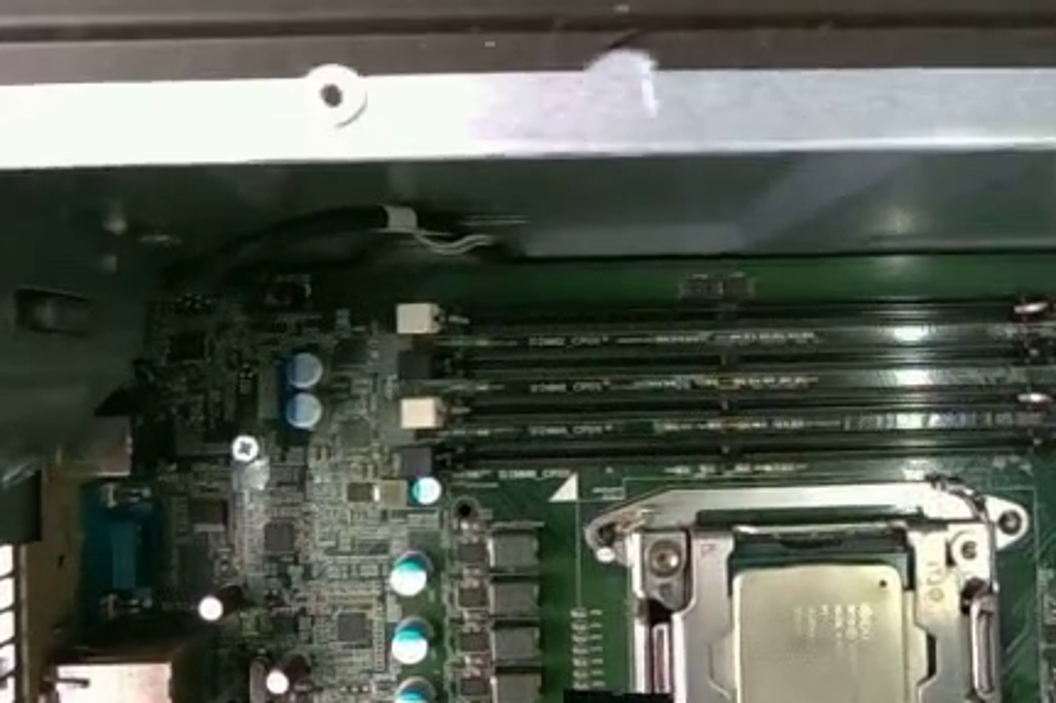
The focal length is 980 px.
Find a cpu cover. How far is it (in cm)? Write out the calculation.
Position in the image: (672, 640)
Edges: (634, 657), (1001, 645)
Size in pixels = √((1001 - 634)² + (657 - 645)²) = 367 px
Physical size ≈ 8.3 cm
Depth = focal length · physical size / size in pixels = 980 · 8.3 / 367 = 22.2 cm
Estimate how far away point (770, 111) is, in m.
0.08
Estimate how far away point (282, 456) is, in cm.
22.3
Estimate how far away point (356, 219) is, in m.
0.17
